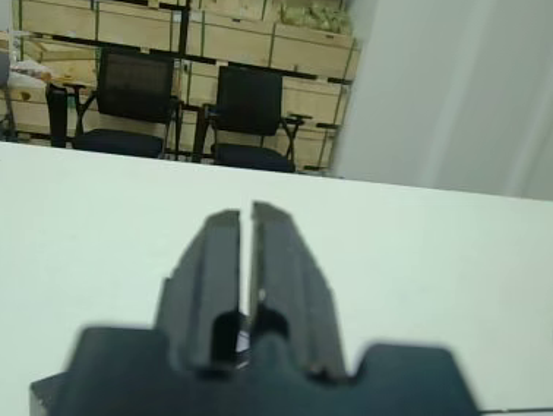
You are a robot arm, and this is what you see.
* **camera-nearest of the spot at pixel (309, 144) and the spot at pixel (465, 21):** The spot at pixel (465, 21).
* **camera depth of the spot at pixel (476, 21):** 3.09 m.
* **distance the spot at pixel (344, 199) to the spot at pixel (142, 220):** 0.31 m.
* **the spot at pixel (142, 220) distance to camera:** 0.42 m.
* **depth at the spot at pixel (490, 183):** 3.42 m.
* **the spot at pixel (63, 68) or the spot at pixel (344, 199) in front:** The spot at pixel (344, 199).
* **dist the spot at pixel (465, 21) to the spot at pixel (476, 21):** 0.07 m.
